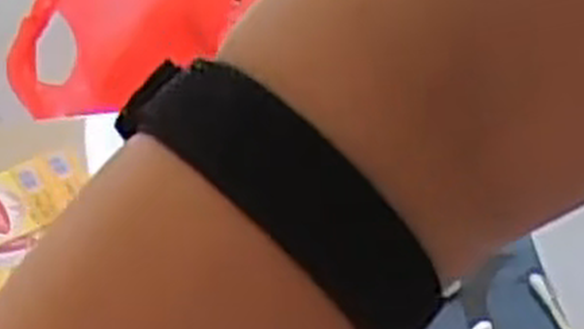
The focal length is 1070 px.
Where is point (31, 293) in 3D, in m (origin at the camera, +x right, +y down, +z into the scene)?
(-0.051, 0.025, 0.205)

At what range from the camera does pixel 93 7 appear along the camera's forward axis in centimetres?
95.0

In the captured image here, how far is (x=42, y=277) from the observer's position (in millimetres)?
205

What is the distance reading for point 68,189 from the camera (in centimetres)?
45.4

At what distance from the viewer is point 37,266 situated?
8.19 inches

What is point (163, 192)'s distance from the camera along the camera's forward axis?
0.670ft

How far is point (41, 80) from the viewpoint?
3.150ft

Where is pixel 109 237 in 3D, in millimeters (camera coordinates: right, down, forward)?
(-35, 14, 204)

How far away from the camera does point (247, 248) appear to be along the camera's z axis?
0.653 feet

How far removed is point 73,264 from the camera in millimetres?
204

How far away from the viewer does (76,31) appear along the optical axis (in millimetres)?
957
